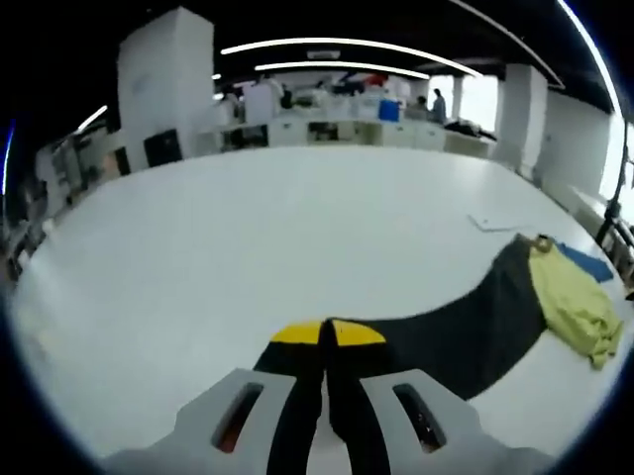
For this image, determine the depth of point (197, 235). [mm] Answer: 303 mm
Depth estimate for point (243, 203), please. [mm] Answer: 389 mm
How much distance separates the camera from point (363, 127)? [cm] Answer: 256.8 cm
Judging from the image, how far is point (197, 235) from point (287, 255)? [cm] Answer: 16.9 cm
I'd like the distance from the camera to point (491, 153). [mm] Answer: 1874 mm
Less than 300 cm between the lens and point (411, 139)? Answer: yes
